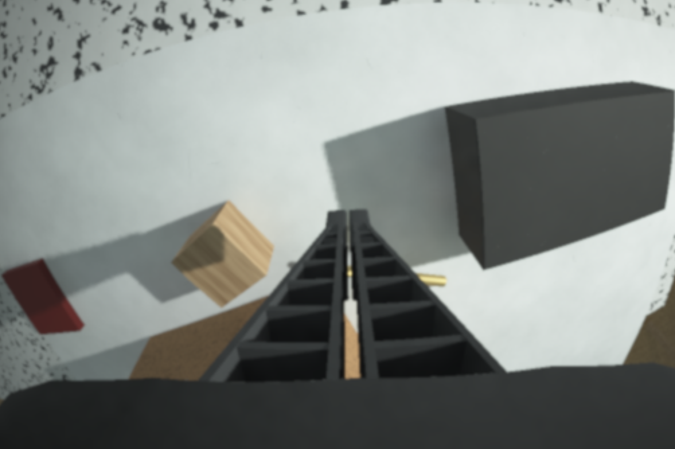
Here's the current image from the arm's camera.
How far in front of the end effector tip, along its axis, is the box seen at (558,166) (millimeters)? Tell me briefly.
29 mm ahead.
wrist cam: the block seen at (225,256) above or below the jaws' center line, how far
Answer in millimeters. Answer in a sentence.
It's 30 mm down.
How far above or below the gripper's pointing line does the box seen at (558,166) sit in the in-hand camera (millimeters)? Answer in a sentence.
Jog 25 mm up.
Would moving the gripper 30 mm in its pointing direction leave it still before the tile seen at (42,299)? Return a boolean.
true
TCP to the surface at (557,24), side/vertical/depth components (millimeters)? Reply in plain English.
To get to the surface at (557,24): 132 mm right, 110 mm up and 67 mm forward.
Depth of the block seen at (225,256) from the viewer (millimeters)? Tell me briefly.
Depth: 184 mm.
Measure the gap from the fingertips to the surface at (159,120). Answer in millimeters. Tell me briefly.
About 136 mm from the surface at (159,120).
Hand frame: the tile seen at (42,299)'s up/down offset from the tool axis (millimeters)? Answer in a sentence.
The tile seen at (42,299) is 98 mm down.
